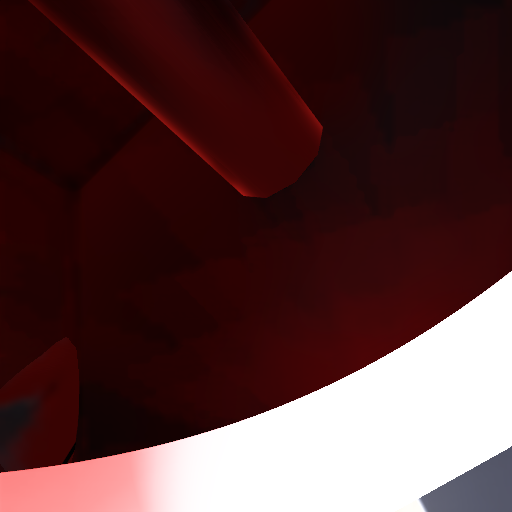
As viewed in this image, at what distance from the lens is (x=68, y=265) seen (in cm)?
11.0

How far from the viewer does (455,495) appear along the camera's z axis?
197mm

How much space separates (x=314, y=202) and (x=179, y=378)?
3.6 cm

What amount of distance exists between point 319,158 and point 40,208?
0.08 meters

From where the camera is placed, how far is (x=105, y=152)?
133 mm

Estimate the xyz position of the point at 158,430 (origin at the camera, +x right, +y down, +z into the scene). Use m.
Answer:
(-0.015, 0.027, 0.066)

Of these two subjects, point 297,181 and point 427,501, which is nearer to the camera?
point 297,181

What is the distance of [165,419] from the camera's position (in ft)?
0.22

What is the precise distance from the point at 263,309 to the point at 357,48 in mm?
54

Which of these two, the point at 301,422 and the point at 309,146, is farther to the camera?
the point at 309,146

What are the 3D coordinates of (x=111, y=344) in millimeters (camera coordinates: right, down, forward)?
(-29, 18, 85)

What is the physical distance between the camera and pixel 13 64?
111 millimetres

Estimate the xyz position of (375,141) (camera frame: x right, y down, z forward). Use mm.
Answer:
(19, -18, 67)

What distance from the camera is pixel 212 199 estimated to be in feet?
0.29

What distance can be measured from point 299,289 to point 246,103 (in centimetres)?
2.8

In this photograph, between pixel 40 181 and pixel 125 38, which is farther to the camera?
pixel 40 181

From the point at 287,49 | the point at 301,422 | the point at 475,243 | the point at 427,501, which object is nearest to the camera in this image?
the point at 301,422

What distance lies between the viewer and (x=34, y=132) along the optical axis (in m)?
0.12

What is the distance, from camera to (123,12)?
0.167ft

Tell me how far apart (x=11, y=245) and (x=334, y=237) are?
0.08m

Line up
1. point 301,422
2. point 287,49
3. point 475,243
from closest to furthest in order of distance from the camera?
point 301,422
point 475,243
point 287,49

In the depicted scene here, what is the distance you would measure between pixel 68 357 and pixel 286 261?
52 millimetres

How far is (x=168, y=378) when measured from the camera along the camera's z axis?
0.07 meters
